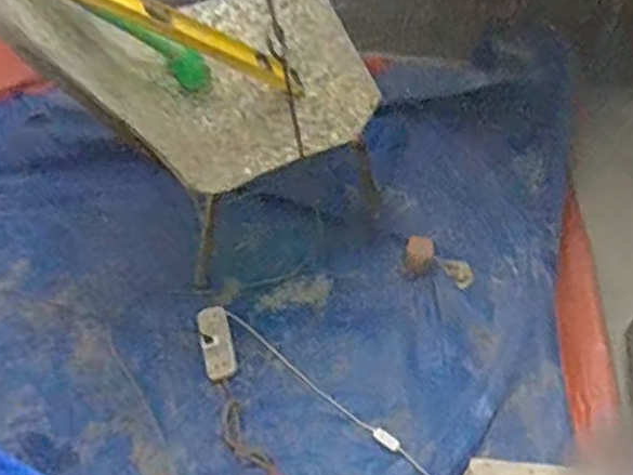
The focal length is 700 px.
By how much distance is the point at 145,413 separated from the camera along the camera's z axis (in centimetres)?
149.4

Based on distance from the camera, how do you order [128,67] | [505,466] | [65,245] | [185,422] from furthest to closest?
[65,245], [185,422], [128,67], [505,466]

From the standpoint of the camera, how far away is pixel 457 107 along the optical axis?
71.64 inches

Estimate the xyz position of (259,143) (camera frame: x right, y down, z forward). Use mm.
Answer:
(-100, -171, 1314)

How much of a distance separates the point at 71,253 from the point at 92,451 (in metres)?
0.454

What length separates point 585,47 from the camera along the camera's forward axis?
66.75 inches

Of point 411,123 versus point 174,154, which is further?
point 411,123

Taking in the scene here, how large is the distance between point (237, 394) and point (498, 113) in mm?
966

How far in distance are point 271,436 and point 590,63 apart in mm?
1175

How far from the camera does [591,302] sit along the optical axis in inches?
61.23

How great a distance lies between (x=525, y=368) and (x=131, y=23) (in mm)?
996

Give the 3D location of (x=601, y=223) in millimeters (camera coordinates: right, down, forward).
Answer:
(701, -36, 1656)

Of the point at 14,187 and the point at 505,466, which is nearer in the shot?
the point at 505,466

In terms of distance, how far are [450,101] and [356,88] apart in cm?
55.1

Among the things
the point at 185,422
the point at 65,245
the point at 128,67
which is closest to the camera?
the point at 128,67

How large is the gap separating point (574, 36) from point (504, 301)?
69.7 centimetres

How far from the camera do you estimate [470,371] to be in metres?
1.483

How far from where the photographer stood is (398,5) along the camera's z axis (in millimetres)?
1750

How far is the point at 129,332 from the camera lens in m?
1.574

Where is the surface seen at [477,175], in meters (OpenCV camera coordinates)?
(0.410, -0.157, 1.751)

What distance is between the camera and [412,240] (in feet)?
5.279

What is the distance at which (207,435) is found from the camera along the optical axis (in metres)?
1.453

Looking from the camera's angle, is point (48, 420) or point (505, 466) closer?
point (505, 466)
